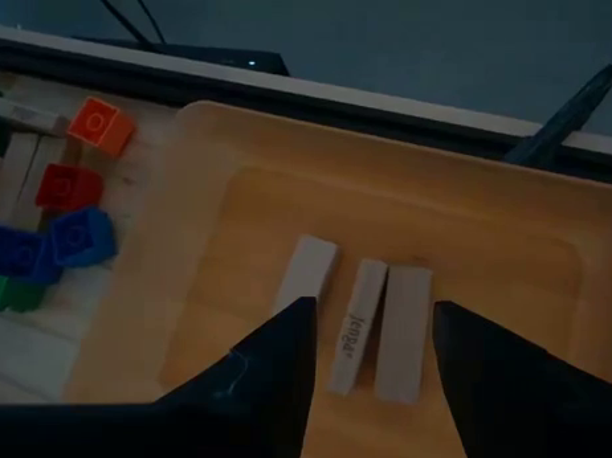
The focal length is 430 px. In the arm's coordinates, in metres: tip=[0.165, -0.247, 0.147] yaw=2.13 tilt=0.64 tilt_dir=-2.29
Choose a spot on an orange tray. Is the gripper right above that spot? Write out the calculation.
Orange tray: at (539, 242)
Where the gripper would land: (411, 335)
Error right in the picture: about 0.077 m
Error up in the picture: about 0.055 m
Picture right, in the arm's axes = (cos(yaw), sin(yaw)) = (cos(2.13), sin(2.13)) = (-0.531, 0.848)
Picture up, in the arm's axes = (-sin(yaw), cos(yaw)) = (-0.848, -0.531)
Move = error right * picture right + error up * picture up = 0.077 * (-0.531, 0.848) + 0.055 * (-0.848, -0.531) = (-0.088, 0.036) m
Target = tip + move = (0.165, -0.247) + (-0.088, 0.036) = (0.077, -0.211) m
Distance to move = sqrt((-0.088)^2 + 0.036^2) = 0.095 m
Lined up (within 0.02 m)? 0.095 >= 0.02, so no
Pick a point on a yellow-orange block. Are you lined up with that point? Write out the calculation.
Yellow-orange block: at (101, 126)
Where the gripper would land: (411, 335)
Error right in the picture: about -0.215 m
Error up in the picture: about 0.148 m
Picture right, in the arm's axes = (cos(yaw), sin(yaw)) = (cos(2.13), sin(2.13)) = (-0.531, 0.848)
Picture up, in the arm's axes = (-sin(yaw), cos(yaw)) = (-0.848, -0.531)
Move = error right * picture right + error up * picture up = -0.215 * (-0.531, 0.848) + 0.148 * (-0.848, -0.531) = (-0.011, -0.261) m
Target = tip + move = (0.165, -0.247) + (-0.011, -0.261) = (0.154, -0.508) m
Distance to move = sqrt((-0.011)^2 + (-0.261)^2) = 0.261 m
Lined up (within 0.02 m)? 0.261 >= 0.02, so no
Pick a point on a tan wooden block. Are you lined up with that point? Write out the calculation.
Tan wooden block: at (398, 362)
Where the gripper would land: (411, 335)
Error right in the picture: about -0.008 m
Error up in the picture: about -0.014 m
Picture right, in the arm's axes = (cos(yaw), sin(yaw)) = (cos(2.13), sin(2.13)) = (-0.531, 0.848)
Picture up, in the arm's axes = (-sin(yaw), cos(yaw)) = (-0.848, -0.531)
Move = error right * picture right + error up * picture up = -0.008 * (-0.531, 0.848) + (-0.014) * (-0.848, -0.531) = (0.016, 0.001) m
Target = tip + move = (0.165, -0.247) + (0.016, 0.001) = (0.181, -0.246) m
Distance to move = sqrt(0.016^2 + 0.001^2) = 0.016 m
Lined up (within 0.02 m)? 0.016 < 0.02, so yes
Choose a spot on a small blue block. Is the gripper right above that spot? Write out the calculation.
Small blue block: at (80, 229)
Where the gripper would land: (411, 335)
Error right in the picture: about -0.219 m
Error up in the picture: about 0.070 m
Picture right, in the arm's axes = (cos(yaw), sin(yaw)) = (cos(2.13), sin(2.13)) = (-0.531, 0.848)
Picture up, in the arm's axes = (-sin(yaw), cos(yaw)) = (-0.848, -0.531)
Move = error right * picture right + error up * picture up = -0.219 * (-0.531, 0.848) + 0.070 * (-0.848, -0.531) = (0.057, -0.223) m
Target = tip + move = (0.165, -0.247) + (0.057, -0.223) = (0.222, -0.470) m
Distance to move = sqrt(0.057^2 + (-0.223)^2) = 0.230 m
Lined up (within 0.02 m)? 0.230 >= 0.02, so no
